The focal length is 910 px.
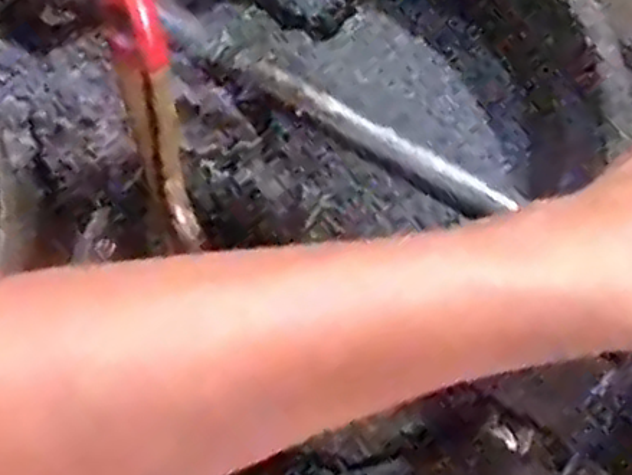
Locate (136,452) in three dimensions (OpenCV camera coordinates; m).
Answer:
(-0.045, 0.053, 0.236)

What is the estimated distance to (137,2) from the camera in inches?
10.73

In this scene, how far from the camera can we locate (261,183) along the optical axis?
13.34 inches

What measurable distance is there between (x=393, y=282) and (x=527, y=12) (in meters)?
0.668

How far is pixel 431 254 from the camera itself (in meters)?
0.239

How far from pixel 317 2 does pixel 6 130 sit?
0.188 metres

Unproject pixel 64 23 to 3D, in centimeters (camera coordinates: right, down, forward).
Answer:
(-9.5, -8.1, 33.5)

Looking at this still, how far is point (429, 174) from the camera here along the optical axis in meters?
0.313

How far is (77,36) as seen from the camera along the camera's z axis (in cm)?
33.4

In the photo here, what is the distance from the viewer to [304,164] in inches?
13.34

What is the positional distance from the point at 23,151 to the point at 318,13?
0.611 ft

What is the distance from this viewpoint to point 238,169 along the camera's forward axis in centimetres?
33.4

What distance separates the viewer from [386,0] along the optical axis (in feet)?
2.839

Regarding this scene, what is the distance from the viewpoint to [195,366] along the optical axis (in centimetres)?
22.9

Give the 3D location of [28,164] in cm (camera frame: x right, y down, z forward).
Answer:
(-10.8, -2.8, 34.2)

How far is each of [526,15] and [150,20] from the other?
629 millimetres
